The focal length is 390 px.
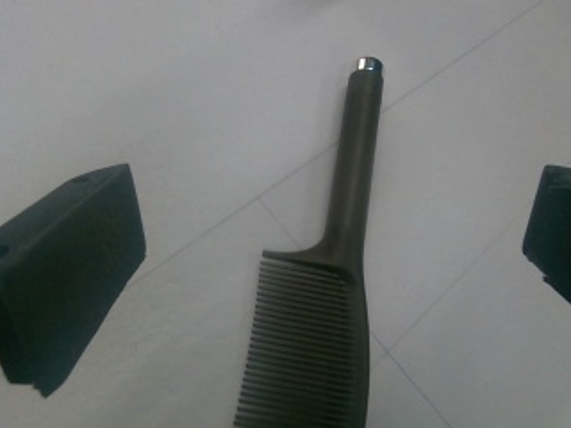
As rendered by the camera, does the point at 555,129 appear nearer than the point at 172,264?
No

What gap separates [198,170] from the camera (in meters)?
0.190

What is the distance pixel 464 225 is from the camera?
196 millimetres

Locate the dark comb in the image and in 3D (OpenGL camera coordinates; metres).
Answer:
(323, 339), at (0.017, -0.054, -0.165)

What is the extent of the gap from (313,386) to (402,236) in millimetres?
82

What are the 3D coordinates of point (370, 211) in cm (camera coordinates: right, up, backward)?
(4.3, 0.1, -19.3)

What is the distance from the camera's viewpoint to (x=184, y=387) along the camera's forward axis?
156 millimetres

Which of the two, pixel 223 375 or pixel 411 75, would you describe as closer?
pixel 223 375

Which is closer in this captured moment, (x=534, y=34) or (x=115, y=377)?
(x=115, y=377)

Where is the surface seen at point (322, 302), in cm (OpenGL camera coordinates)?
(1.6, -3.9, -17.0)

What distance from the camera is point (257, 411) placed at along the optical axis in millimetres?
155

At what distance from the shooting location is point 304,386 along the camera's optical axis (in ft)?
0.525

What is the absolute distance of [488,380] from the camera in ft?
0.557

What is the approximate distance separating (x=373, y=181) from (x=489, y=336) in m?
0.093

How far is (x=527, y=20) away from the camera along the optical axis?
0.841 ft

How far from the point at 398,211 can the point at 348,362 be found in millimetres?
78

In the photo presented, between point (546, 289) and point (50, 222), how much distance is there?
0.705ft

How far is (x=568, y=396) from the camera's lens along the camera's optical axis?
171 mm
